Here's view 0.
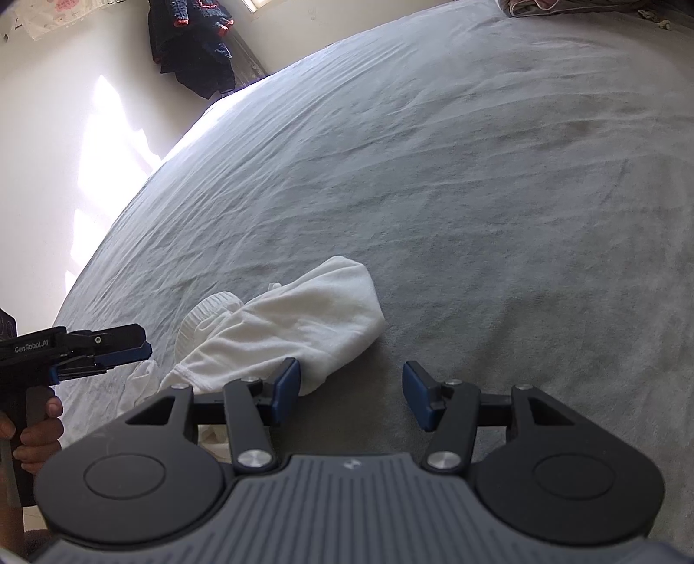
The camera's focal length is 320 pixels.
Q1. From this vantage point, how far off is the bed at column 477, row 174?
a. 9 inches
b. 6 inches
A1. a

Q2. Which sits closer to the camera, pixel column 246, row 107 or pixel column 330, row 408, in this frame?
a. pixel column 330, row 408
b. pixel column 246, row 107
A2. a

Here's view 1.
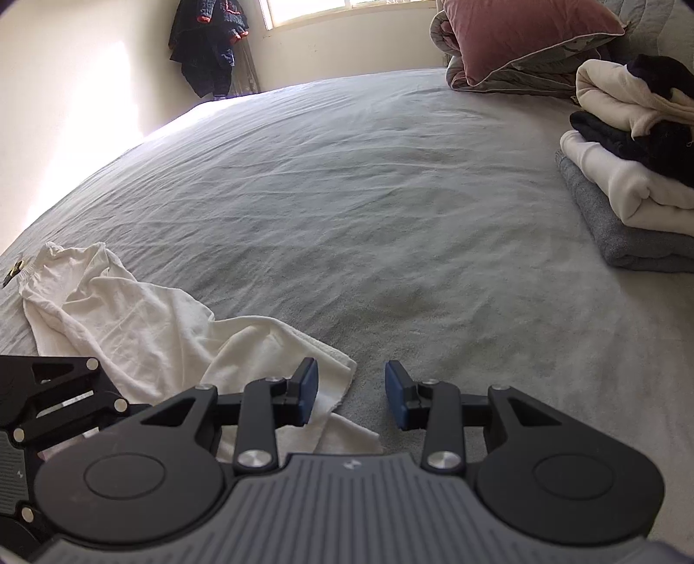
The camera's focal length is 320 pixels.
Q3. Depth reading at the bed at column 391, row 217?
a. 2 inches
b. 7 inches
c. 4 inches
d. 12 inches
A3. d

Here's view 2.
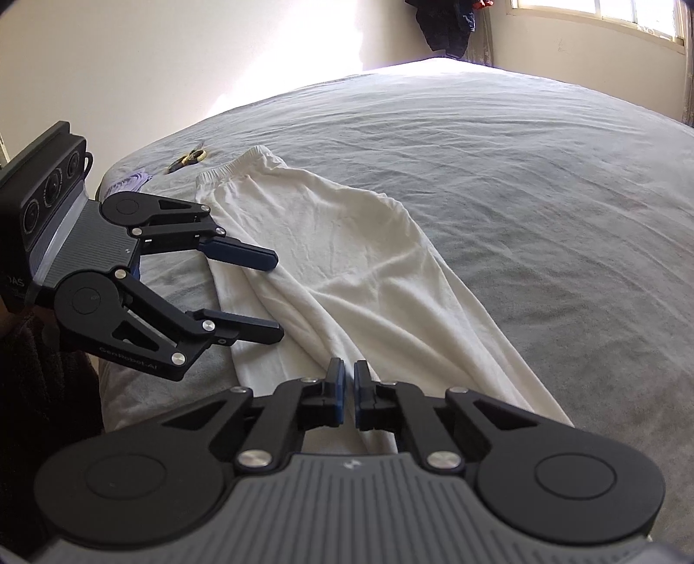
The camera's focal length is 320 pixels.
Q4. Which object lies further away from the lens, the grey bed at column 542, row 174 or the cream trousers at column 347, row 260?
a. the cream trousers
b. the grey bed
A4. b

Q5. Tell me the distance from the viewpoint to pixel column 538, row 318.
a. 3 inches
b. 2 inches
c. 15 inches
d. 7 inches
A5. d

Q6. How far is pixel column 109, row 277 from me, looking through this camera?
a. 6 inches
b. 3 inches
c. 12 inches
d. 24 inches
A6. a

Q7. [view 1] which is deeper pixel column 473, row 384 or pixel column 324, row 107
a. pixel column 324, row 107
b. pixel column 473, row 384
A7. a

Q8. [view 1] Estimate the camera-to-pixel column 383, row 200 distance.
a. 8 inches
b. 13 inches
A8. b

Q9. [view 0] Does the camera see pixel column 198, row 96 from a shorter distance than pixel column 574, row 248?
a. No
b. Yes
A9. a

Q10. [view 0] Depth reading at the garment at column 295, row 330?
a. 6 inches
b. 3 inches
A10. a

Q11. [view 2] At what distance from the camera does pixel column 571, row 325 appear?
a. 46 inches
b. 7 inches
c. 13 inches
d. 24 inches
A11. b

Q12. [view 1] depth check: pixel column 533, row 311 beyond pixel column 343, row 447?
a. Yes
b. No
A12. a

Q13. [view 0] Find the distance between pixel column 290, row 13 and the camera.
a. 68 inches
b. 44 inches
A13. a

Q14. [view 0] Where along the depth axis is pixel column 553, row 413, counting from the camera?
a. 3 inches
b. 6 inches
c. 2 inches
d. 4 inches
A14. a

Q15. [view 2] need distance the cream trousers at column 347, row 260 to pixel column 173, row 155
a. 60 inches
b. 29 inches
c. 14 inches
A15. b

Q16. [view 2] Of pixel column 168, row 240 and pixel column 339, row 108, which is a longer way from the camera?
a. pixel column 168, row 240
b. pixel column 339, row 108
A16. b

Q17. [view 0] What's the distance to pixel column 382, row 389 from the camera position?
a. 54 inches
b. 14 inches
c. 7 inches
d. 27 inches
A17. c

